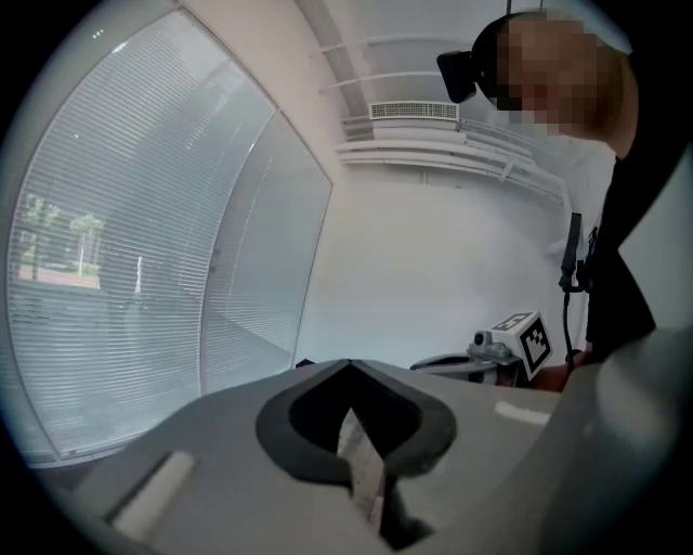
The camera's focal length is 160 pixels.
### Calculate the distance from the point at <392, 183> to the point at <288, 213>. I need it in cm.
149.7 centimetres

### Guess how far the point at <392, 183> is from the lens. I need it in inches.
80.3 inches

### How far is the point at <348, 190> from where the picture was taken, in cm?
212.8 centimetres

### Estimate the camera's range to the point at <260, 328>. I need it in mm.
1260 millimetres

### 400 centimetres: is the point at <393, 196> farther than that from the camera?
nope

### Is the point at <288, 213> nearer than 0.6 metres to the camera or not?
nope

